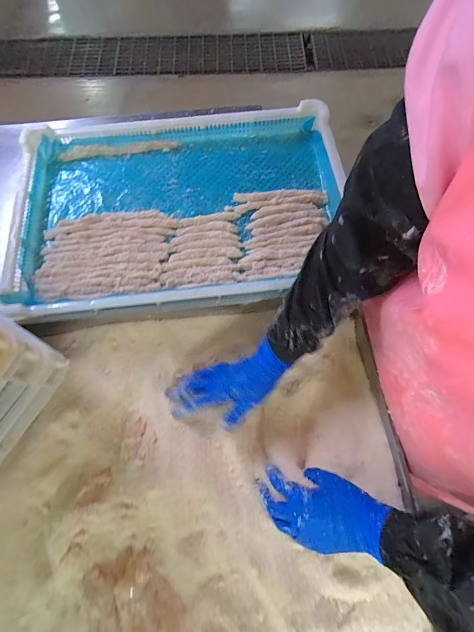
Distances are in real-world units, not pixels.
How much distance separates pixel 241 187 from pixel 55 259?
1.198 feet

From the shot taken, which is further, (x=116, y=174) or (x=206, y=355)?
(x=116, y=174)

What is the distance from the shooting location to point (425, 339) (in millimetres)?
270

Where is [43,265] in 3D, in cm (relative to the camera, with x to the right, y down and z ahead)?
(-34.0, -9.0, 54.9)

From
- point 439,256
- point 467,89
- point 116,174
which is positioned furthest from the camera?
point 116,174

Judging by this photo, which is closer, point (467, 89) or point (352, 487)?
point (467, 89)

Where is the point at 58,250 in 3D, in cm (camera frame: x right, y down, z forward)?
(-31.8, -11.8, 55.6)

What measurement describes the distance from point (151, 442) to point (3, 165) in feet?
2.493

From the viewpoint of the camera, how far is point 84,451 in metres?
0.483

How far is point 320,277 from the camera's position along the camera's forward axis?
0.391 metres

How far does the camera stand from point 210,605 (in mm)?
410

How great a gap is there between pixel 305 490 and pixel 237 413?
0.130m

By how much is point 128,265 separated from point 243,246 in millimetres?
201

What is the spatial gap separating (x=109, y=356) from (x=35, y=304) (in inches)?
5.46

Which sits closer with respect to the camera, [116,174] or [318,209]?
[318,209]

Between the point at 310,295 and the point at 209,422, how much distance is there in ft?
0.867

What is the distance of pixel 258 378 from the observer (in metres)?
0.468

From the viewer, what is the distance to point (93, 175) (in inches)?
24.75

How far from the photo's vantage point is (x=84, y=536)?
43.5 centimetres

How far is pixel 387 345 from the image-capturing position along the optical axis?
37.8cm

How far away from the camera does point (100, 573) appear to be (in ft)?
1.405

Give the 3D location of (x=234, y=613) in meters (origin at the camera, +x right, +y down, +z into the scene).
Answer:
(-0.003, 0.375, 0.410)

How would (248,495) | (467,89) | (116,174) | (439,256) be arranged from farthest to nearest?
(116,174) → (248,495) → (439,256) → (467,89)
